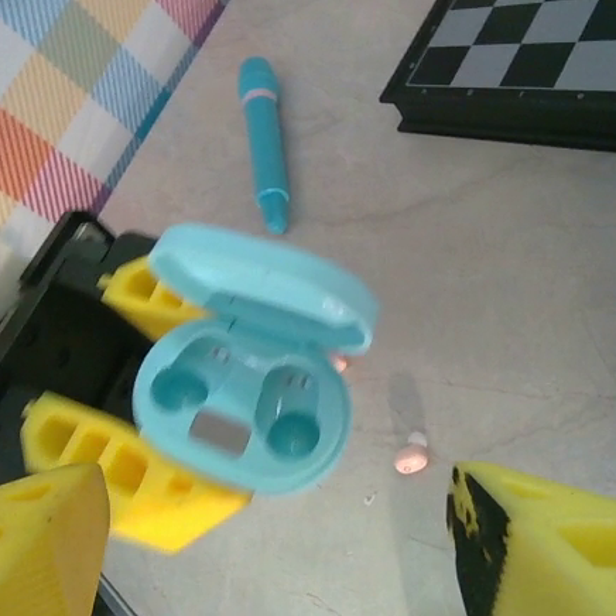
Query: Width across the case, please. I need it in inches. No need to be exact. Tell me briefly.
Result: I'd say 2 inches.
